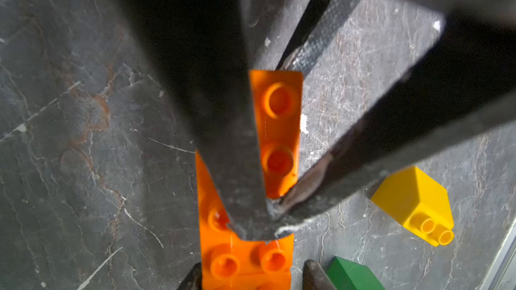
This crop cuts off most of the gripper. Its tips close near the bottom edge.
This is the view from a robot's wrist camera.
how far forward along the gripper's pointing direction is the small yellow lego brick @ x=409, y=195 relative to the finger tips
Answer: 37 millimeters
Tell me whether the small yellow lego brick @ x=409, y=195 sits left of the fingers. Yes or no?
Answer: no
